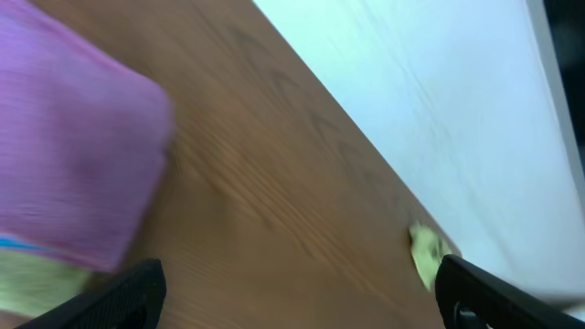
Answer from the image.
Input: Is the purple cloth at pixel [86, 120] higher or lower than the gripper's aim point in the wrist camera, and by what distance (m)?
Output: up by 0.018
Input: the depth at the green cloth at pixel [41, 281] (m)? Leave out the unit.
Output: 0.203
Input: With 0.04 m more along my pointing direction, would I still be short of the purple cloth at pixel [86, 120]?
Output: Yes
